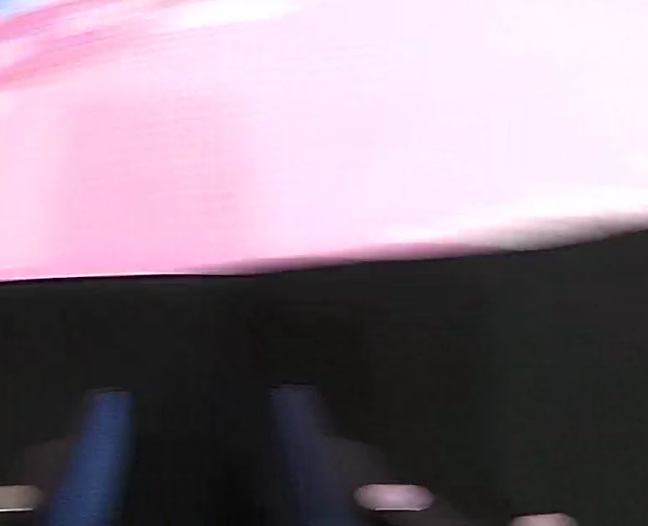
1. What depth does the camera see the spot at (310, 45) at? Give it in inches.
9.6 inches
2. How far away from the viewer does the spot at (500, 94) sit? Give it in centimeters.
22.7 centimeters
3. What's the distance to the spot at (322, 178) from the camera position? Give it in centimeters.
20.6 centimeters
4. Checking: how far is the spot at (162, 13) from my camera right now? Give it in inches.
10.7 inches
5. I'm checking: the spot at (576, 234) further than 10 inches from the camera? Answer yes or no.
No
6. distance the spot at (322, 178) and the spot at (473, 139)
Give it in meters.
0.070 meters
